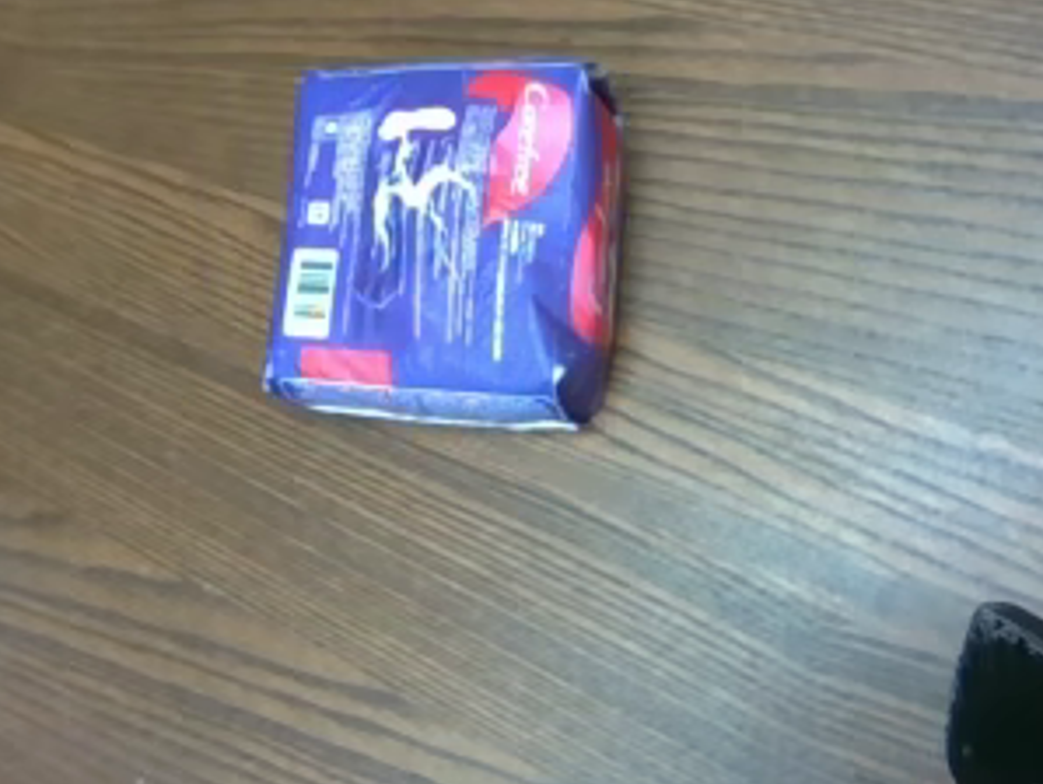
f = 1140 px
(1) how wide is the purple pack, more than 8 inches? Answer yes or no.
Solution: no
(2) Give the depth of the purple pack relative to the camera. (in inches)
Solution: 15.9 inches
